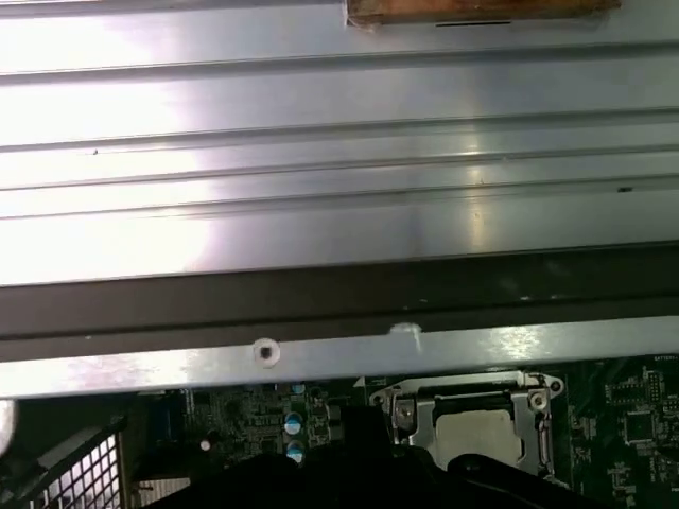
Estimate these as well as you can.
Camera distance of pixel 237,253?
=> The distance between the lens and pixel 237,253 is 242 millimeters.
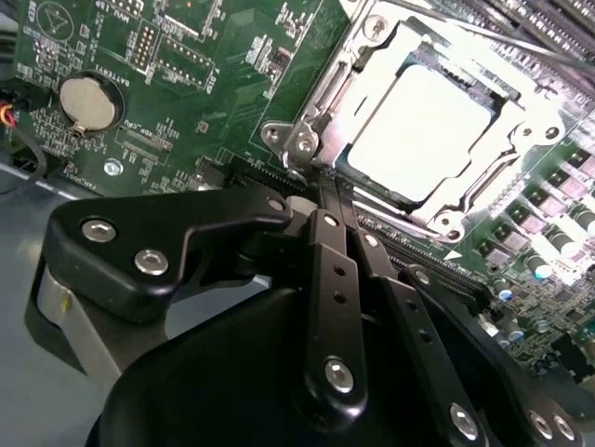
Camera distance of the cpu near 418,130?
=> The distance between the lens and the cpu near 418,130 is 136 millimeters.
